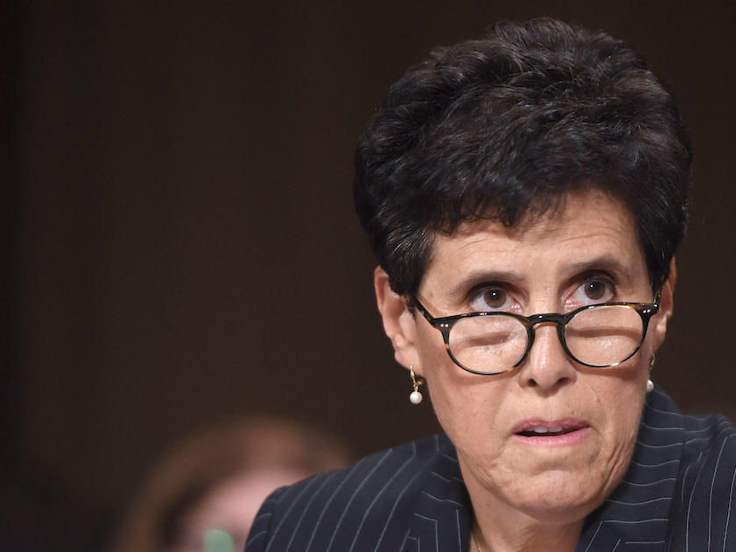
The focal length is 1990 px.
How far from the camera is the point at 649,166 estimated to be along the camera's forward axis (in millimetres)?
2817

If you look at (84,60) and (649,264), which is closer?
(649,264)

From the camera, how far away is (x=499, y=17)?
644cm

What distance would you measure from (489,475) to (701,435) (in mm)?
503

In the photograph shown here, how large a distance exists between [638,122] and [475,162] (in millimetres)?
271

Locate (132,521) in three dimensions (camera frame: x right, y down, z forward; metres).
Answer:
(-0.72, 0.75, 6.08)

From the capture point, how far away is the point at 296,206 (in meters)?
6.50

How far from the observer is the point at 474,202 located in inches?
109

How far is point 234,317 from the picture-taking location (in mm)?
6477

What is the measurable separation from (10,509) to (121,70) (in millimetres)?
1426

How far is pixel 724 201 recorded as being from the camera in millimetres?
6238

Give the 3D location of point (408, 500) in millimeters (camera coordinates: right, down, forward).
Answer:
(74, 406, 3589)

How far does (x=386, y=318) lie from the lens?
3.34 m

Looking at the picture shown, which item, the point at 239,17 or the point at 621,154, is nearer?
the point at 621,154

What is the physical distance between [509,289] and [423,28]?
3.72m

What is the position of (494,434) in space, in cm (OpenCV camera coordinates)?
(18, 23, 285)

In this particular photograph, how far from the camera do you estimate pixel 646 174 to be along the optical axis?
9.26 feet

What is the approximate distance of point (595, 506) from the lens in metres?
2.97

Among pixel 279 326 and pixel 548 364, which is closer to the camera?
pixel 548 364

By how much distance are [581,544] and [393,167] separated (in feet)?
2.10

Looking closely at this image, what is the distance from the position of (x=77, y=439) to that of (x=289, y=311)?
32.1 inches
